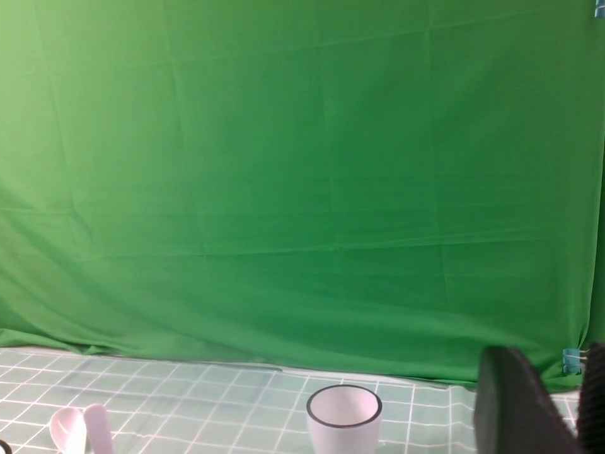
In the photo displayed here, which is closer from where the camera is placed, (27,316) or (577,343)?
(577,343)

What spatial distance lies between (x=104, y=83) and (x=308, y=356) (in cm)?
45.3

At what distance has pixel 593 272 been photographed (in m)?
0.667

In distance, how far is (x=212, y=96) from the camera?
0.732 m

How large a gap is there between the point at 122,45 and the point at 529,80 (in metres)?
0.498

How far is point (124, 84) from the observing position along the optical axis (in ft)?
2.506

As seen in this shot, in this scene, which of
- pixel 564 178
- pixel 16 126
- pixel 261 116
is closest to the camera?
pixel 564 178

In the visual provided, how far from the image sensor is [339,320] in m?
0.768

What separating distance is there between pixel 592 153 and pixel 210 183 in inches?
18.44

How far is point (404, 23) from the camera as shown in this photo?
64.1cm

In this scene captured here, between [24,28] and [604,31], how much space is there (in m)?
0.708

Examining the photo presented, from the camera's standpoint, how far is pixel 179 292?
2.714 feet

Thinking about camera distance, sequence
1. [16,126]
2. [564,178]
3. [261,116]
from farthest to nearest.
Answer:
[16,126] → [261,116] → [564,178]

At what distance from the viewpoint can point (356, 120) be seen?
0.687 meters

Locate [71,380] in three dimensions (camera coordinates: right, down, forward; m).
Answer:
(-0.320, 0.214, 0.821)

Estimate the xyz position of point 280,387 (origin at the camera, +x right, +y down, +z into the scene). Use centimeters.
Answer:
(-2.9, 21.4, 76.5)

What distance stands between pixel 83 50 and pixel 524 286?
0.634 m

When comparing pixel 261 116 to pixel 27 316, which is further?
pixel 27 316

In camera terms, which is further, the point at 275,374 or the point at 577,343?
the point at 275,374

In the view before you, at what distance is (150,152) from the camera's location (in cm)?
78.0

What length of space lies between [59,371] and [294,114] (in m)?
0.504

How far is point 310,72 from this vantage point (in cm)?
68.8

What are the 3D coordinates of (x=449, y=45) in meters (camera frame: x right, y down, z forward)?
(0.164, -0.203, 0.634)
